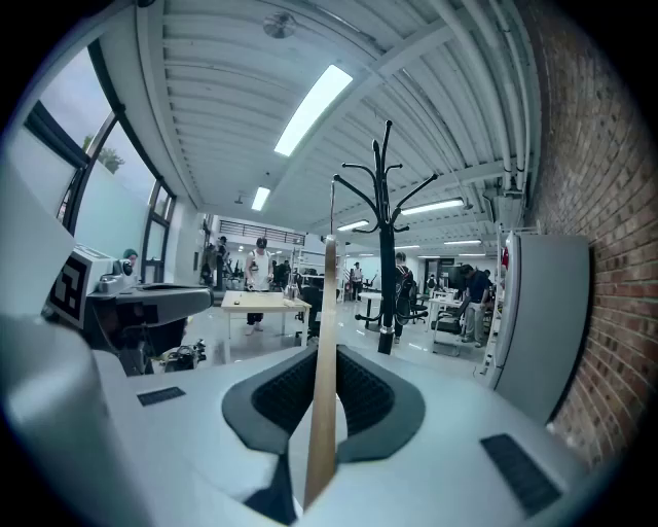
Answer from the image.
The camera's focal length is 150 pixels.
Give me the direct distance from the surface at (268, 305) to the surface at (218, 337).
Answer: 137.3 centimeters
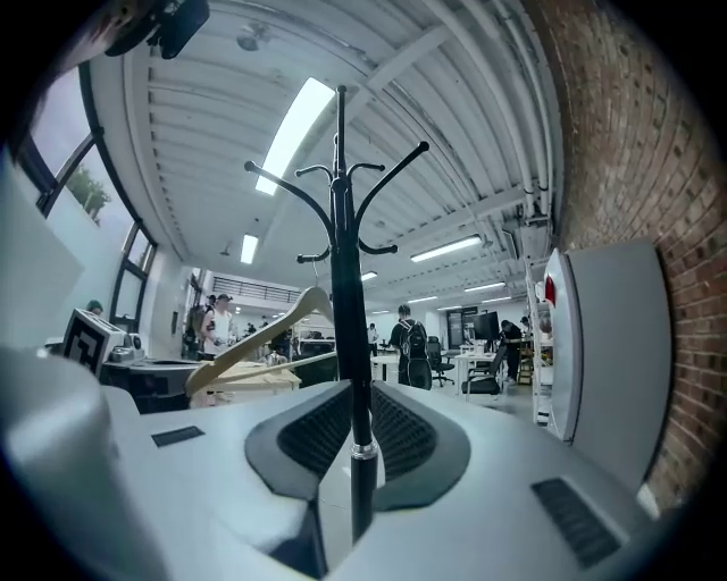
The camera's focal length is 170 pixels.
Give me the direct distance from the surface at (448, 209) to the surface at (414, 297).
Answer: 285.0 centimeters
